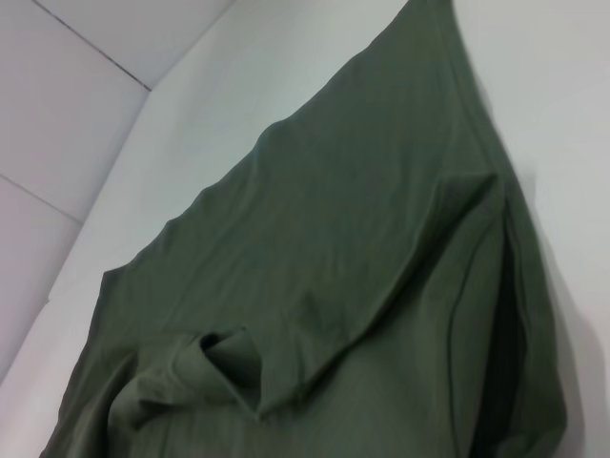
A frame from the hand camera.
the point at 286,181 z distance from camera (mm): 492
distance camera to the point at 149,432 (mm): 433
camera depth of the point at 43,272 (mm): 1048
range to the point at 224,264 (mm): 498
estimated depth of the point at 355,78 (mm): 500
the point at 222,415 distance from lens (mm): 367
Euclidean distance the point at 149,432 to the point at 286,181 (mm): 224
